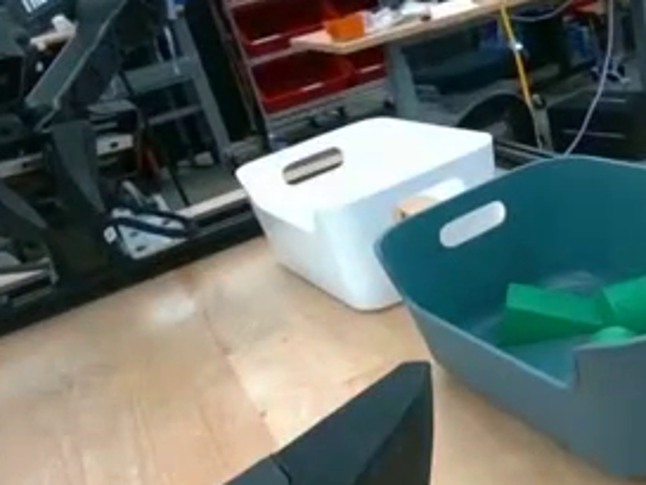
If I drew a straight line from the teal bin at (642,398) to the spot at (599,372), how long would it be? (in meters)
~0.019 m.

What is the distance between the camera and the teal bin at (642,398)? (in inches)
~10.2 in.

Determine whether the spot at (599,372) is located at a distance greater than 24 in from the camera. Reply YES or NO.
NO.

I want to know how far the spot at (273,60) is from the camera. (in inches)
~153.8 in.

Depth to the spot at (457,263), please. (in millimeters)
~431 mm.

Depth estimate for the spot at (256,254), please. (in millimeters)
~687 mm.

